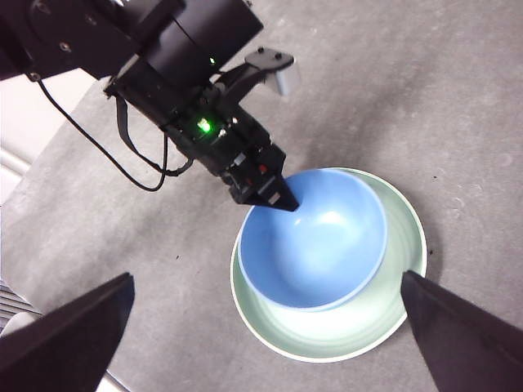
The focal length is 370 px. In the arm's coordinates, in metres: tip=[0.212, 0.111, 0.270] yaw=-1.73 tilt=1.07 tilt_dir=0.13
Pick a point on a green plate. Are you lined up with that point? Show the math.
Green plate: at (343, 341)
Going straight down, the gripper lands at: (404, 391)
Offset right in the picture ~ -0.044 m
Offset up in the picture ~ 0.043 m
Picture right, in the arm's axes = (cos(yaw), sin(yaw)) = (cos(-1.73), sin(-1.73)) = (-0.159, -0.987)
Picture up, in the arm's axes = (-sin(yaw), cos(yaw)) = (0.987, -0.159)
Move = offset right * picture right + offset up * picture up = -0.044 * (-0.159, -0.987) + 0.043 * (0.987, -0.159) = (0.049, 0.037) m
Goal = tip + move = (0.212, 0.111) + (0.049, 0.037) = (0.261, 0.148) m
Length of the move = sqrt(0.049**2 + 0.037**2) = 0.061 m
Lined up (within 0.02 m)? 0.061 >= 0.02, so no
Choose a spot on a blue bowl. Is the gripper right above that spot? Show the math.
Blue bowl: at (315, 237)
Going straight down, the gripper lands at: (404, 391)
Offset right in the picture ~ -0.052 m
Offset up in the picture ~ 0.136 m
Picture right, in the arm's axes = (cos(yaw), sin(yaw)) = (cos(-1.73), sin(-1.73)) = (-0.159, -0.987)
Picture up, in the arm's axes = (-sin(yaw), cos(yaw)) = (0.987, -0.159)
Move = offset right * picture right + offset up * picture up = -0.052 * (-0.159, -0.987) + 0.136 * (0.987, -0.159) = (0.143, 0.030) m
Goal = tip + move = (0.212, 0.111) + (0.143, 0.030) = (0.355, 0.141) m
Length of the move = sqrt(0.143**2 + 0.030**2) = 0.146 m
Lined up (within 0.02 m)? 0.146 >= 0.02, so no
